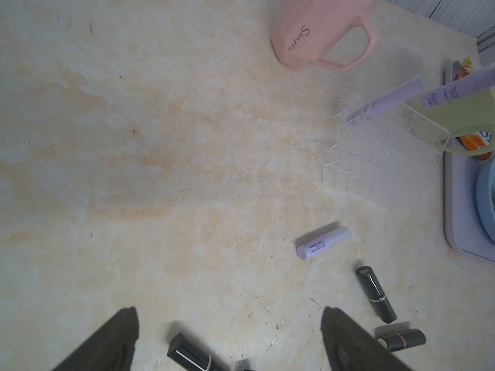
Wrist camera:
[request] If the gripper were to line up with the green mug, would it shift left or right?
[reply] Right.
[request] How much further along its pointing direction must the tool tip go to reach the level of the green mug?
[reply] Approx. 25.0 centimeters.
